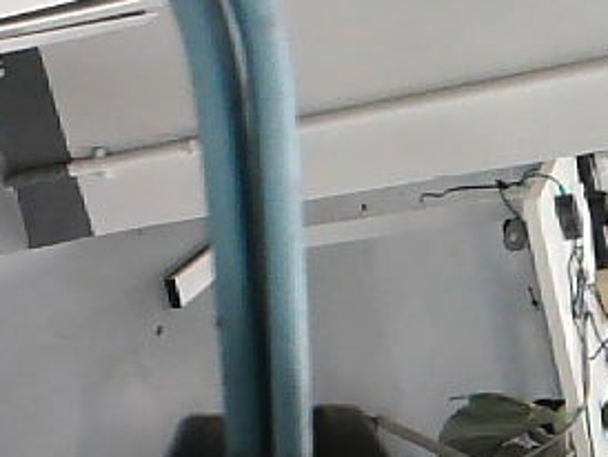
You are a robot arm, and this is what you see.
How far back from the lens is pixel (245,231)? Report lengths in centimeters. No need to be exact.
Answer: 9 centimeters.
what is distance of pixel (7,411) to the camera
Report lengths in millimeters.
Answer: 1524 millimeters.
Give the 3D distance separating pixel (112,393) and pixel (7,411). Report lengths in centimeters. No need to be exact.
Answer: 27 centimeters.
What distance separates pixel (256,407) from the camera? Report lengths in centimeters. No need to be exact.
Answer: 9 centimeters.
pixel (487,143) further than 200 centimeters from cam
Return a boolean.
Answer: False
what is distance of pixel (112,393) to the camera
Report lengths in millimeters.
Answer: 1776 millimeters.
